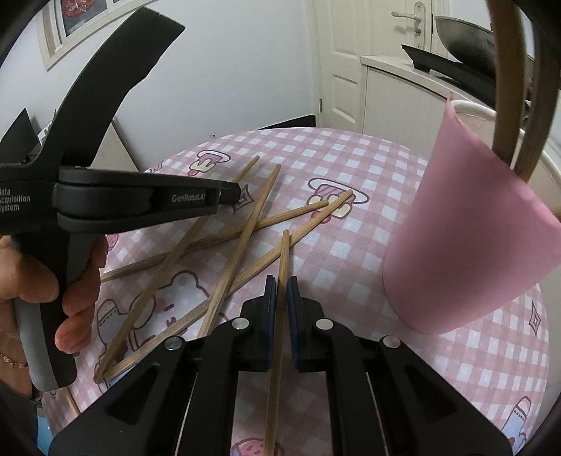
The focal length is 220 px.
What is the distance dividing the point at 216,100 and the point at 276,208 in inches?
54.06

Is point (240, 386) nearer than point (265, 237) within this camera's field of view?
Yes

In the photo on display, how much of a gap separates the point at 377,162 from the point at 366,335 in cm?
16.6

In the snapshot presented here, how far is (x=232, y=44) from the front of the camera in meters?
0.944

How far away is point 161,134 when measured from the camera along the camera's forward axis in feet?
3.919

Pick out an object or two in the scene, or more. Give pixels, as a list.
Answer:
- pink cup (470, 239)

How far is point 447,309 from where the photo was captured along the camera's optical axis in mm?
73

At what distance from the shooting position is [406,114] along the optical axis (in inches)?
12.29

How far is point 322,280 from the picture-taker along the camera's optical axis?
0.441 feet

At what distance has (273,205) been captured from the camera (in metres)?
0.179

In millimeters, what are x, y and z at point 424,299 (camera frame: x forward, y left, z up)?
(85, -71, -34)

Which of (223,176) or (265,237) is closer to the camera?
(265,237)

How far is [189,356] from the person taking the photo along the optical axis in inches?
2.46

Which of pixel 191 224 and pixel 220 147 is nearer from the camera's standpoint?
pixel 191 224

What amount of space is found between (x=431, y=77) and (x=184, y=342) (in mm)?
461

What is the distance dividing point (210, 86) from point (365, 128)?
113.3cm

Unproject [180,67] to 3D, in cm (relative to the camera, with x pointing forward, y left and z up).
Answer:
(92.6, 59.6, 96.7)

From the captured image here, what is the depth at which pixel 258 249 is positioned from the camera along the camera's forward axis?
15.5 cm
